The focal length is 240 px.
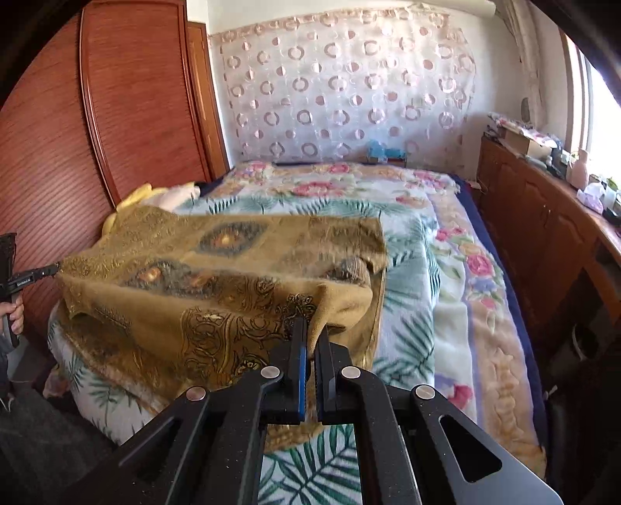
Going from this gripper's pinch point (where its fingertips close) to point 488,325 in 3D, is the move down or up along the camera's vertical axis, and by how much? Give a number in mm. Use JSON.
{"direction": "down", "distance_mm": 115}

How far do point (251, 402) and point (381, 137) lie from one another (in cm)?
214.1

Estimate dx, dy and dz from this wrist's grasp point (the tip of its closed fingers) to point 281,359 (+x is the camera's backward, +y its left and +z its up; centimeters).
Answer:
(4.4, 1.1, 0.1)

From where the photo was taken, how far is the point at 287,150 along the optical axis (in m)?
2.074

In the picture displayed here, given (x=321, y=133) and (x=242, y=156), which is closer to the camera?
(x=321, y=133)

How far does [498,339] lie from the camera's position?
0.440 metres

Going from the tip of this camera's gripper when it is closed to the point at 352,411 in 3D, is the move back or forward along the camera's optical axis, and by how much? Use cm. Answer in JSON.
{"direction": "back", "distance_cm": 6.5}

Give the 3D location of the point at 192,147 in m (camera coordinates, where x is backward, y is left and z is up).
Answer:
(-1.208, 0.698, 0.714)

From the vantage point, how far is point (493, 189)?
4.378 ft

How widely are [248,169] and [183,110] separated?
58.9 cm

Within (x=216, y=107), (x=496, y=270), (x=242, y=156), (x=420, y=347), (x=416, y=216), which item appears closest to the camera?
(x=420, y=347)

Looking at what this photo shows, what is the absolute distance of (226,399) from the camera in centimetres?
6.6

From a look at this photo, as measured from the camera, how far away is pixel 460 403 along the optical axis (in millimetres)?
359

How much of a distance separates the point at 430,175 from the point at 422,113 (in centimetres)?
75.3

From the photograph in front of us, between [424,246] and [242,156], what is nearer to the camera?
[424,246]

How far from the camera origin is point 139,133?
817 mm

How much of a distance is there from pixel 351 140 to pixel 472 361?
1.942 metres

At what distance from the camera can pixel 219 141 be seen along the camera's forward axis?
204.1 cm

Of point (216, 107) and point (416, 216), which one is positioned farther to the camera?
point (216, 107)

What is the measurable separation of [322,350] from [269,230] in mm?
340

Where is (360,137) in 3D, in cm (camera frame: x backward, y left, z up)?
(-182.3, -44.3, 109.5)

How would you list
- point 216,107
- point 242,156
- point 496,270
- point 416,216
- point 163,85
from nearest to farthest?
point 416,216 → point 496,270 → point 163,85 → point 216,107 → point 242,156

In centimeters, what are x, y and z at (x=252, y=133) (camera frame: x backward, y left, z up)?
(-202.1, 54.1, 127.3)

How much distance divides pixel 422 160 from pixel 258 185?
4.560 feet

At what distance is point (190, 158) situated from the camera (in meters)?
1.210

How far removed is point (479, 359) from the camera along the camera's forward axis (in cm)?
42.0

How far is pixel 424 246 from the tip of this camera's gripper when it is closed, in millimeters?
296
